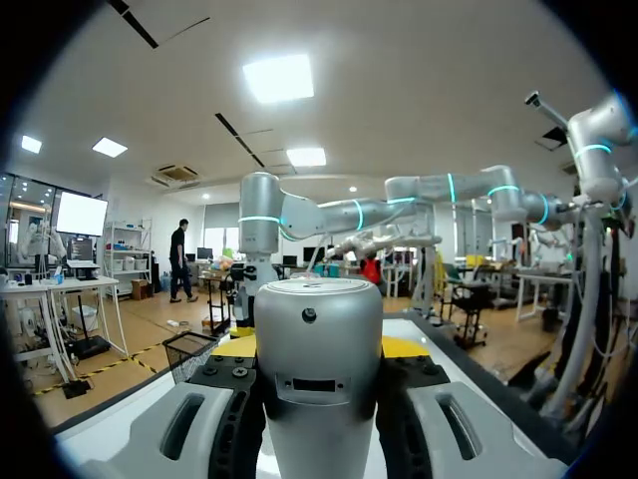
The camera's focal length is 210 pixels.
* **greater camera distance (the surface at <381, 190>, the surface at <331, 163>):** the surface at <381, 190>
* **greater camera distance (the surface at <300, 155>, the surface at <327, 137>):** the surface at <300, 155>
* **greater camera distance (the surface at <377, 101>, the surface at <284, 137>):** the surface at <284, 137>
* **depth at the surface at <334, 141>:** 280 centimetres
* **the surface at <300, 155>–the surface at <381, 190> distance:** 230 centimetres
